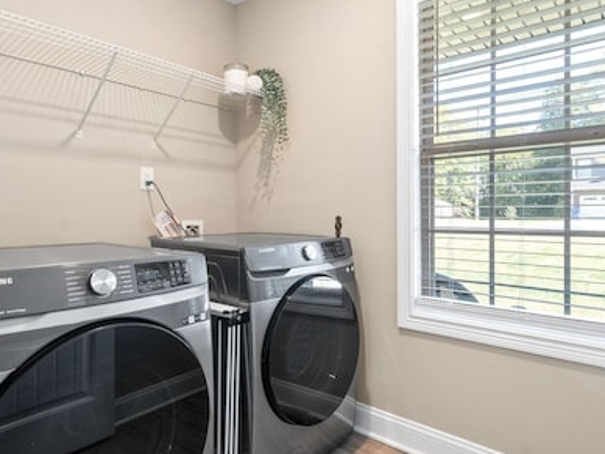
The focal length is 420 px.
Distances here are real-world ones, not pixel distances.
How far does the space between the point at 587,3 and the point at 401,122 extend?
761 millimetres

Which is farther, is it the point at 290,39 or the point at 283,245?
the point at 290,39

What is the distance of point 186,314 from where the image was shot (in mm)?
1153

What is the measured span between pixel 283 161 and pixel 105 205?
97 cm

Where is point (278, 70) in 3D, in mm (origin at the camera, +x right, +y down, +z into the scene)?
(-145, -903, 2385)

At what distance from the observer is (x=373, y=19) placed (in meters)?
2.00

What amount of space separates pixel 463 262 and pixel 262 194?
1.19 m

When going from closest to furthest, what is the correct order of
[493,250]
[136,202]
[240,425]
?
[240,425] < [493,250] < [136,202]

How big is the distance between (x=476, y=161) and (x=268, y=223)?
3.86 feet

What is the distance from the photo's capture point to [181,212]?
90.7 inches

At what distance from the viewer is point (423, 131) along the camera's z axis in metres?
1.92

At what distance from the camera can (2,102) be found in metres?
1.65

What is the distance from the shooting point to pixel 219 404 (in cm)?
148

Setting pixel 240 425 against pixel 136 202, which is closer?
pixel 240 425

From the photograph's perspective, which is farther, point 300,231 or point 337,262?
point 300,231

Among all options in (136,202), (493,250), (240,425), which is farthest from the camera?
(136,202)

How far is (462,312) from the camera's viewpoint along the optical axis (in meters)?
1.83

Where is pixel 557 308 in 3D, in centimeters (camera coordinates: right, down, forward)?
(96, 30, 163)

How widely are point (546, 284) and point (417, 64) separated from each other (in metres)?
1.06

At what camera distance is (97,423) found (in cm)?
97

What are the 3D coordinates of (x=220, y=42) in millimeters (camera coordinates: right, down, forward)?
(-506, -1128, 2506)

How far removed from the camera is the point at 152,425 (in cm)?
108

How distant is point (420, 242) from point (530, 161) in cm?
55
